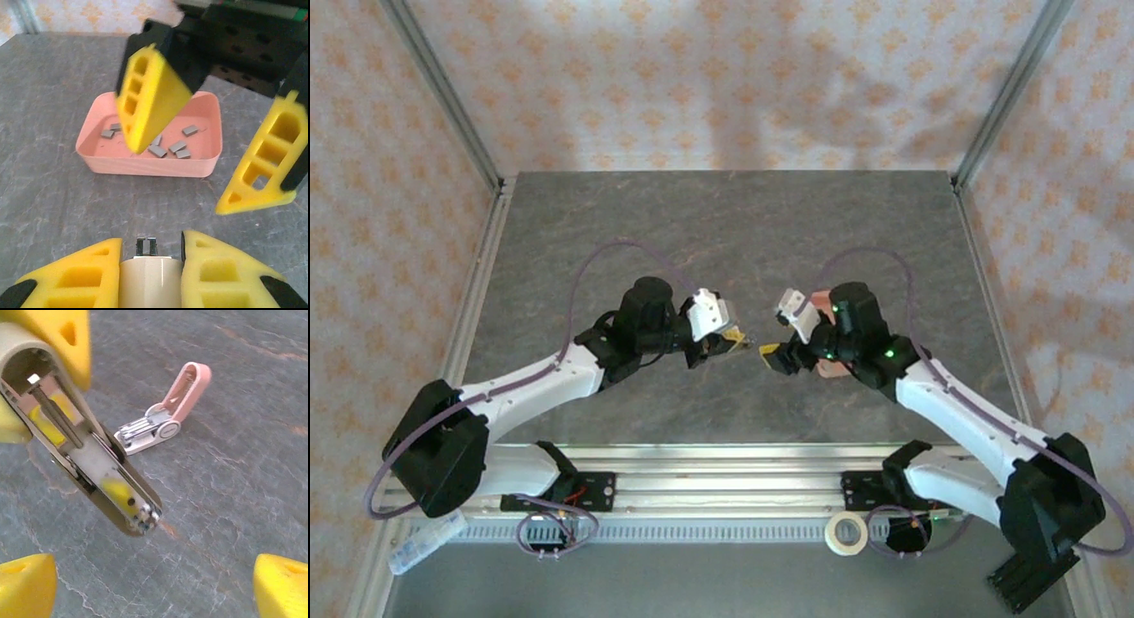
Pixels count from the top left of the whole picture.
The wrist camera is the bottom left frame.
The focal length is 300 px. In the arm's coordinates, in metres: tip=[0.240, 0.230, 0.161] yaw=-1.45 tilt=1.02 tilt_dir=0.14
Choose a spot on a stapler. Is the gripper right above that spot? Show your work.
Stapler: at (80, 456)
Going straight down, the gripper lands at: (160, 612)
Error right in the image ≈ -0.031 m
Error up in the image ≈ 0.045 m
Image right, in the arm's axes = (cos(yaw), sin(yaw)) = (cos(-1.45), sin(-1.45)) = (0.121, -0.993)
Image up, in the arm's axes = (-sin(yaw), cos(yaw)) = (0.993, 0.121)
Move = error right × image right + error up × image up = -0.031 × (0.121, -0.993) + 0.045 × (0.993, 0.121) = (0.041, 0.036) m
New position = tip + move = (0.240, 0.230) + (0.041, 0.036) = (0.281, 0.266) m
Distance to move = √(0.041² + 0.036²) = 0.055 m
Lined up (within 0.02 m)? 0.055 ≥ 0.02, so no
